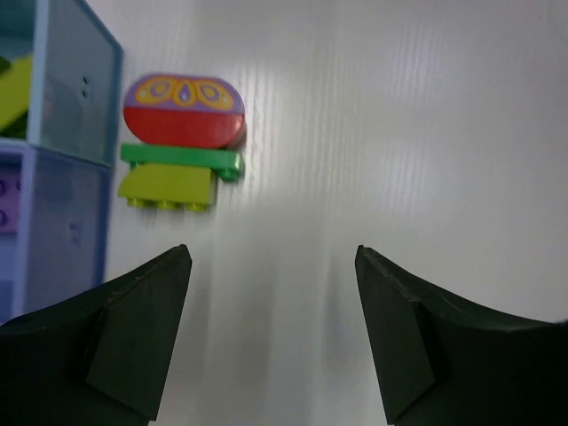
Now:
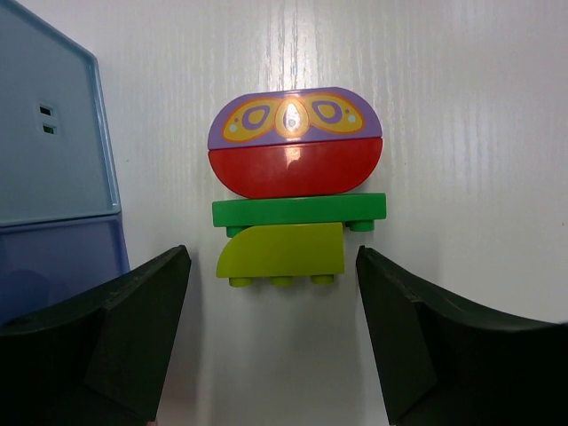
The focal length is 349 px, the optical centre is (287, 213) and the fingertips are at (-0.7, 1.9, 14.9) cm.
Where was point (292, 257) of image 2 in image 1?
[172, 187]
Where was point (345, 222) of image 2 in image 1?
[212, 169]
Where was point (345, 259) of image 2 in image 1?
[211, 195]
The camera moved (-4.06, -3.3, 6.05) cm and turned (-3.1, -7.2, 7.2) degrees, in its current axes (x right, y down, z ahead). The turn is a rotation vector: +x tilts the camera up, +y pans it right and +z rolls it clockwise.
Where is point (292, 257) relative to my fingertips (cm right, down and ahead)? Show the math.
In image 1: (172, 187)
Lens distortion: small
With the camera's turn undone = (172, 187) rotated by (3.1, 7.2, -7.2) degrees = (215, 181)
Shift in x = 215 − 292 = -77 px
Pixels from centre = 215 − 287 = -72 px
Depth = (focal length × move right − pixels from centre × move ahead) / shift = (349 × (-4.06) − (-72) × 6.05) / (-77) = (-1416.94 − (-435.6)) / (-77) = -981.34 / (-77) = 12.7 cm
Right of the camera = (x − centre x) × depth / focal length = (292 − 287) × 12.7 / 349 = 0.2 cm
Down from the camera = (y − centre y) × depth / focal length = (257 − 213) × 12.7 / 349 = 1.6 cm
From the fingertips = (right, down, depth) − fingertips = (0.2, 1.6, 12.7) − (-0.7, 1.9, 14.9) = (0.9, -0.3, -2.2) cm
Between the fingers? maybe
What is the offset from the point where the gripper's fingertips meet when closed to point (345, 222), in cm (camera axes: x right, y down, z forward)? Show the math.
In image 1: (212, 169)
Lens distortion: small
With the camera's turn undone = (212, 169) rotated by (3.1, 7.2, -7.2) degrees = (250, 158)
Shift in x = 250 − 345 = -95 px
Pixels from centre = 250 − 287 = -37 px
Depth = (focal length × move right − pixels from centre × move ahead) / shift = (349 × (-4.06) − (-37) × 6.05) / (-95) = (-1416.94 − (-223.85)) / (-95) = -1193.09 / (-95) = 12.6 cm
Right of the camera = (x − centre x) × depth / focal length = (345 − 287) × 12.6 / 349 = 2.1 cm
Down from the camera = (y − centre y) × depth / focal length = (222 − 213) × 12.6 / 349 = 0.3 cm
From the fingertips = (right, down, depth) − fingertips = (2.1, 0.3, 12.6) − (-0.7, 1.9, 14.9) = (2.8, -1.6, -2.3) cm
Between the fingers? no
